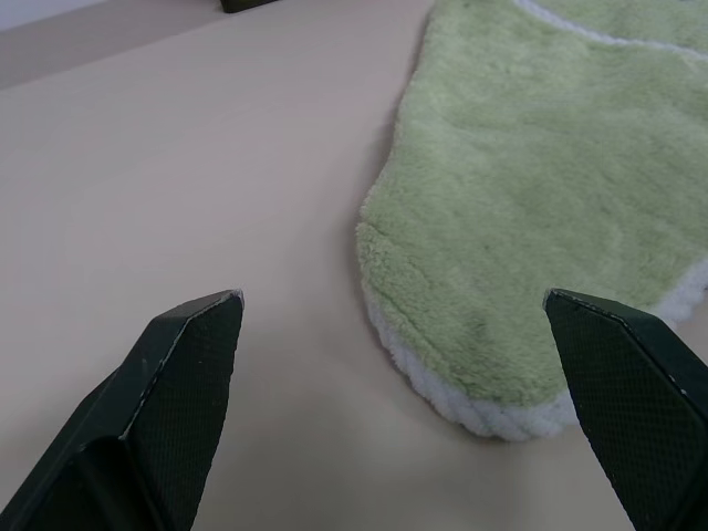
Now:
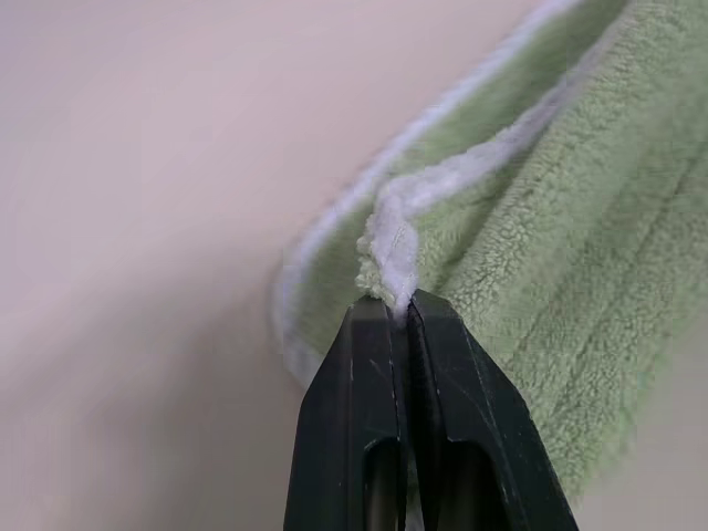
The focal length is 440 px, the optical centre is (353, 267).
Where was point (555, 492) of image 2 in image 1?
on the gripper
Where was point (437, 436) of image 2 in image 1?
on the gripper
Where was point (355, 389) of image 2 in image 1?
on the gripper
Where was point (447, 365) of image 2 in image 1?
on the gripper
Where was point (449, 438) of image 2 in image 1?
on the gripper
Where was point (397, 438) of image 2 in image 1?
on the gripper
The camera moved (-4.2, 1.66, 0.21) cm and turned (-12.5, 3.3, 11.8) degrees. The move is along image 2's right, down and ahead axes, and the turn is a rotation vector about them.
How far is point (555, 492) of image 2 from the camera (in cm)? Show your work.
In image 1: it moves with the camera, so can't triangulate
Depth ≈ 5.4 cm
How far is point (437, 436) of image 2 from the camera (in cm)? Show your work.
In image 1: it moves with the camera, so can't triangulate
Depth ≈ 6.0 cm
